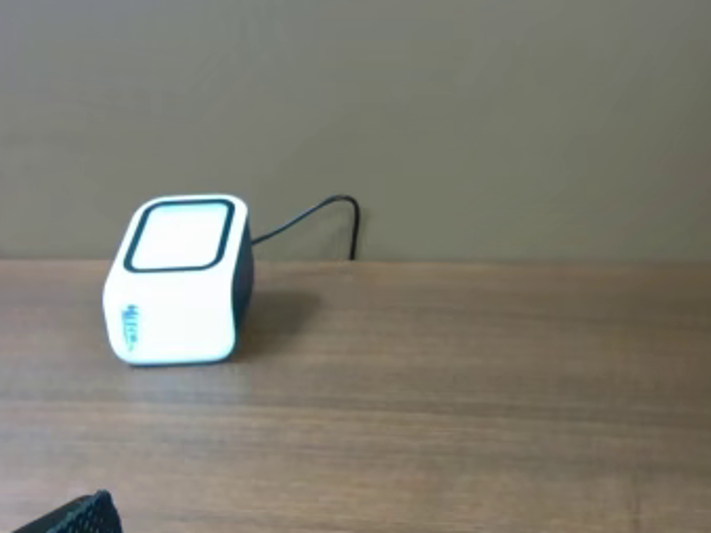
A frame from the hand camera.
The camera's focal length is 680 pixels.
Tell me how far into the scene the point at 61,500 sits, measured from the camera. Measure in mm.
388 mm.
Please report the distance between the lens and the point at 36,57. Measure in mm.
632 mm.
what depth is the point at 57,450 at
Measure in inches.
16.9 in.
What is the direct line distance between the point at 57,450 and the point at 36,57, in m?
0.367 m.
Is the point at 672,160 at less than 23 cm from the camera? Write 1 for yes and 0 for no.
0
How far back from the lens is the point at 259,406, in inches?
17.7 in.
